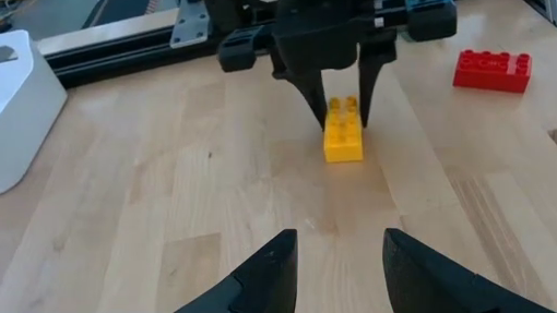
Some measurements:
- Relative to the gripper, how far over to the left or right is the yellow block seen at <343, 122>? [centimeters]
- right 2.1 centimeters
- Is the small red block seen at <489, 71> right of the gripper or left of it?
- right
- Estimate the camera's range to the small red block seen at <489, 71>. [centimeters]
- 32.7 centimeters
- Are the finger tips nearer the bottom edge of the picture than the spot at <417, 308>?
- no
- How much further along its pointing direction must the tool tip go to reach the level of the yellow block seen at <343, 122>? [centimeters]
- 21.2 centimeters
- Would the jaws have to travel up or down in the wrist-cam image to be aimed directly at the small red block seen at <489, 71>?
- up
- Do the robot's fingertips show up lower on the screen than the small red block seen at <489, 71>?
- yes
